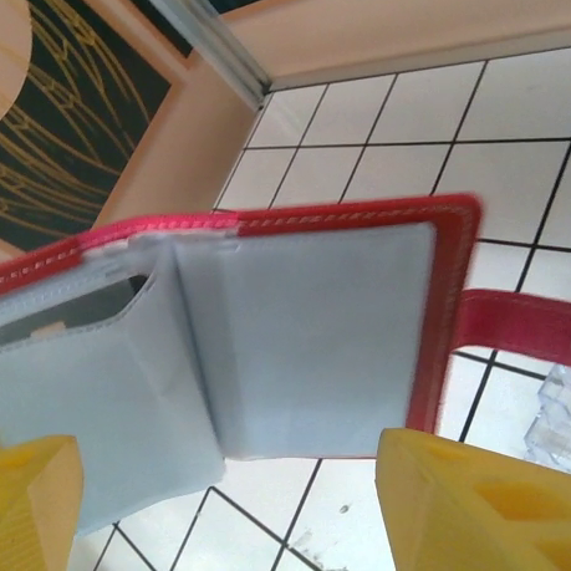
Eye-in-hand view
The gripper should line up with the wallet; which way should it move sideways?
Left

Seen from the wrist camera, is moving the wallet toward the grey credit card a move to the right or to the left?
Left

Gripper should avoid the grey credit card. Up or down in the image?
Down

